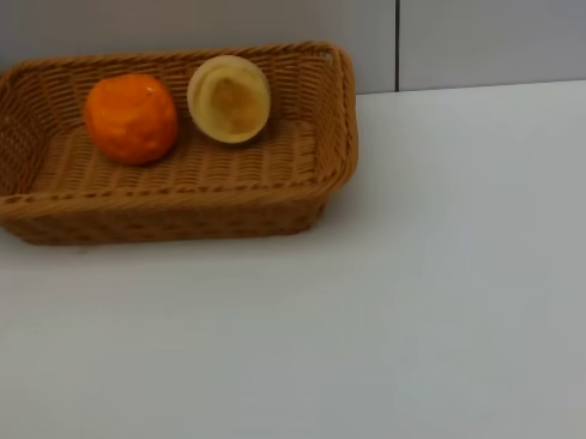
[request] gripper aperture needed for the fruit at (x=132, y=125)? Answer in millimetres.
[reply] 68 mm
